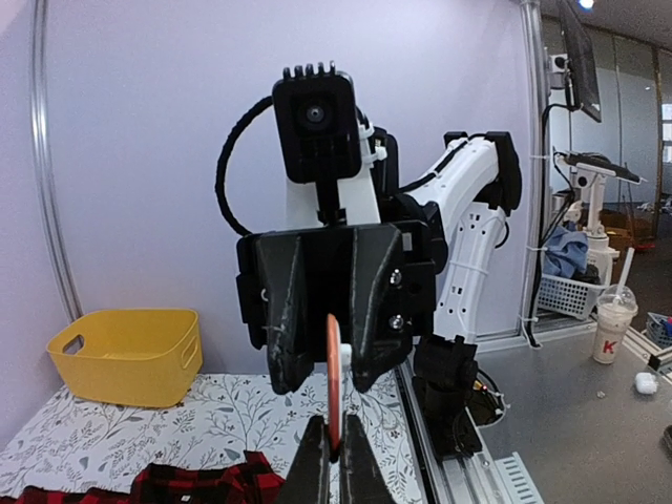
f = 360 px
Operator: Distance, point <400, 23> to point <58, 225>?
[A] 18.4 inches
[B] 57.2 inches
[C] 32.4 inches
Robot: [C] 32.4 inches
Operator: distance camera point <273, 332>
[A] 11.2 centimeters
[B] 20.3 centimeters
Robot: [A] 11.2 centimeters
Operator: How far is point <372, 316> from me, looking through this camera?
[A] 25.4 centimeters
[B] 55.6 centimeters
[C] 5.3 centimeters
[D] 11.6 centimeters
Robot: [D] 11.6 centimeters
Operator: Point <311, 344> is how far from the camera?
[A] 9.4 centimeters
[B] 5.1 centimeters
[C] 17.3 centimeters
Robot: [C] 17.3 centimeters
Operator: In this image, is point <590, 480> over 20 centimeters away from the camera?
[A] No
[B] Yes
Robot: [B] Yes
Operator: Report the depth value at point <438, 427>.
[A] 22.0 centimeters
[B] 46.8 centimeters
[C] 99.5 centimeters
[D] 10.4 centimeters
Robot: [B] 46.8 centimeters
